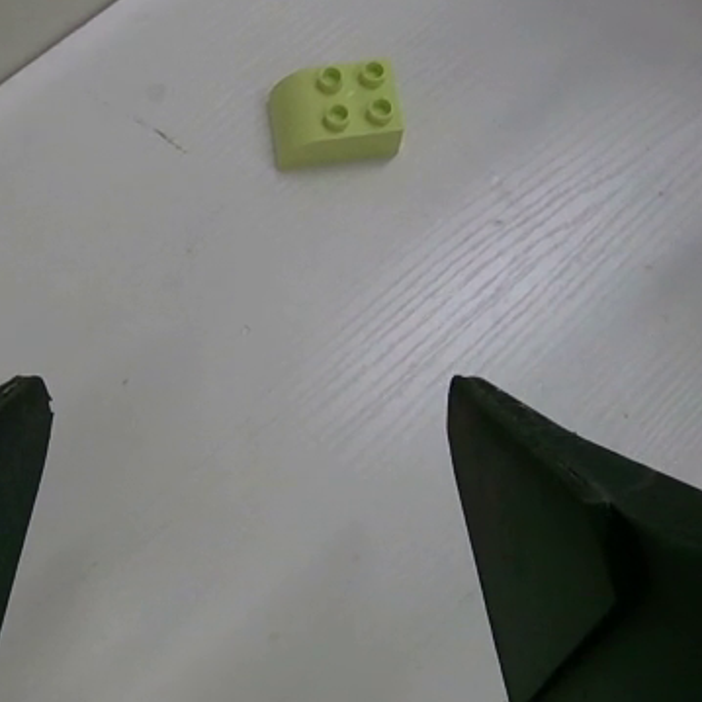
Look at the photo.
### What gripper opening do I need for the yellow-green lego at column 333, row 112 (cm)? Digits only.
5.0

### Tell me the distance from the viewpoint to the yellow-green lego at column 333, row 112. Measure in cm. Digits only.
28.4

